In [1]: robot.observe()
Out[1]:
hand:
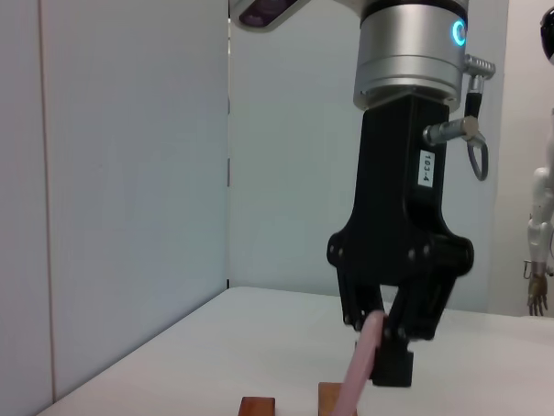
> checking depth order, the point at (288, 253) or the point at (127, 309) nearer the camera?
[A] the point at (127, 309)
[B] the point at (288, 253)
A
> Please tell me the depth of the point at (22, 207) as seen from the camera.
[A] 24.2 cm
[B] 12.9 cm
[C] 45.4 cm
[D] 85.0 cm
C
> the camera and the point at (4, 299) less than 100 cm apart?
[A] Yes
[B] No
A
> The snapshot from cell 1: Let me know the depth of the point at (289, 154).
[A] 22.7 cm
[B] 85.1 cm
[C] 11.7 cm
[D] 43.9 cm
B
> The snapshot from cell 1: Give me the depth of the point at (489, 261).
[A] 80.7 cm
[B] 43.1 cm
A
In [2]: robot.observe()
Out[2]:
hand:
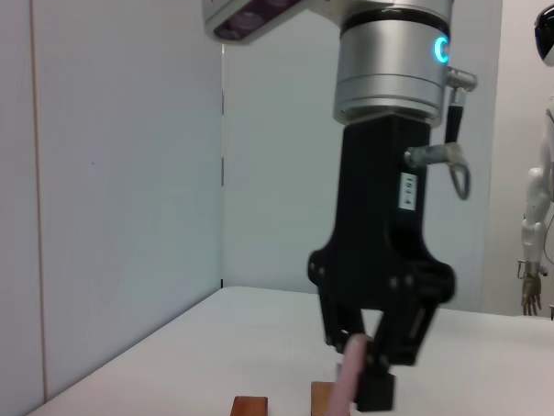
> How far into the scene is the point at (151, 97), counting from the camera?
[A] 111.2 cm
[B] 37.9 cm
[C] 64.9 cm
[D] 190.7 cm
C
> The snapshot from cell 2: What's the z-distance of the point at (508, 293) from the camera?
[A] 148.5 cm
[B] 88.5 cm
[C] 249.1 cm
C
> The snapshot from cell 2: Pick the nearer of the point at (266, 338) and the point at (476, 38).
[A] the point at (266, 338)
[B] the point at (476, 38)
A
